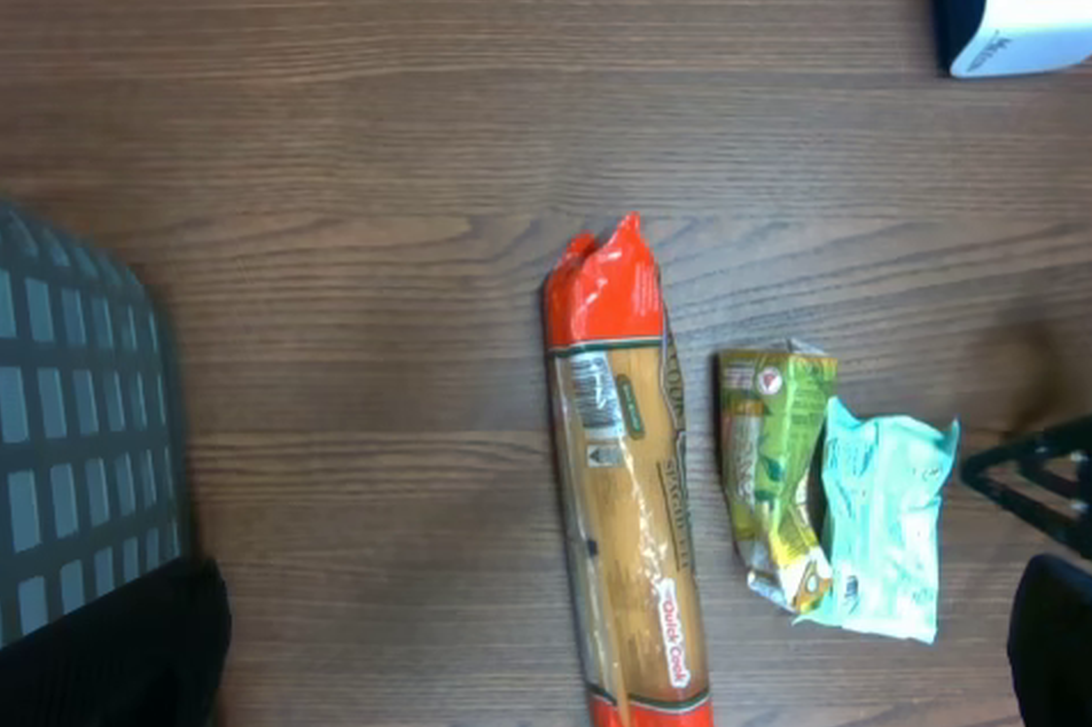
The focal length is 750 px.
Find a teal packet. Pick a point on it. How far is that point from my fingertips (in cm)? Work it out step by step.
Where the fingertips would meet: at (602, 596), depth ≈ 9.5 cm
Teal packet: at (886, 455), depth ≈ 40.9 cm
Forward = object depth − fingertip depth = 40.9 − 9.5 = 31.4 cm
Right of the fingertips ≈ 15.3 cm
Down from the fingertips ≈ 3.4 cm
Distance = √(forward² + right² + down²) = √(31.4² + 15.3² + 3.4²) = 35.1 cm
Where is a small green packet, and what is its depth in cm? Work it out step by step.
Position in the image: (778, 379)
Edges: (777, 349), (777, 604)
Apparent span = 604 − 349 = 255 px
Actual span ≈ 13.1 cm
Distance = focal length × actual span / apparent span = 750 × 13.1 / 255 = 38.5 cm
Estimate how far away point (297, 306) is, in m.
0.421
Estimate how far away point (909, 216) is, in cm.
45.0
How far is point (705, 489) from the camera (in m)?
0.430
